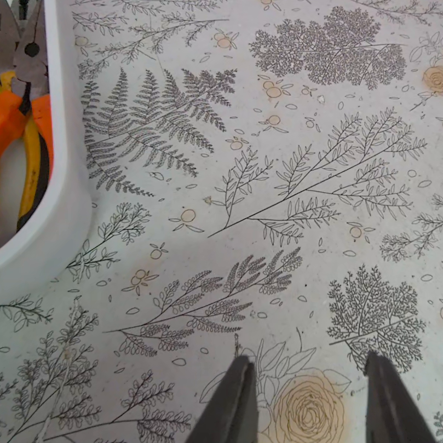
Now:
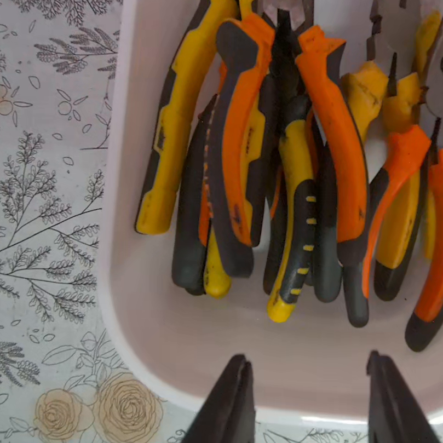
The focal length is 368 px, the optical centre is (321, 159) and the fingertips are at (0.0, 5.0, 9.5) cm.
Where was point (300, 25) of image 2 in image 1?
out of view
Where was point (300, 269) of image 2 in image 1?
out of view
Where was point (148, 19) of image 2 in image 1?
out of view
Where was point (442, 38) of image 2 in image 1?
[24, 35]
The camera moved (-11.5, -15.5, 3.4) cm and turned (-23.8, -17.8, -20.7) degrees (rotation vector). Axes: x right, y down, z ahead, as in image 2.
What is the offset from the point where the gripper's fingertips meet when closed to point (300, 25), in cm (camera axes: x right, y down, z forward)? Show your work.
Same point in image 1: out of view, so can't triangulate
Depth: about 16.5 cm
Right of the camera: about -0.9 cm
Down from the camera: about -5.6 cm
Offset = (right, down, depth) - fingertips = (-0.9, -5.6, 16.5) - (0.0, 5.0, 9.5) = (-0.9, -10.6, 7.0) cm
Between the fingers? no
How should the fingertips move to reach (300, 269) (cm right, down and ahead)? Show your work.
Same point in image 1: out of view, so can't triangulate
Depth: about 16.0 cm
Right of the camera: about -0.9 cm
Down from the camera: about 4.5 cm
Offset = (right, down, depth) - fingertips = (-0.9, 4.5, 16.0) - (0.0, 5.0, 9.5) = (-0.9, -0.5, 6.5) cm
Between the fingers? no
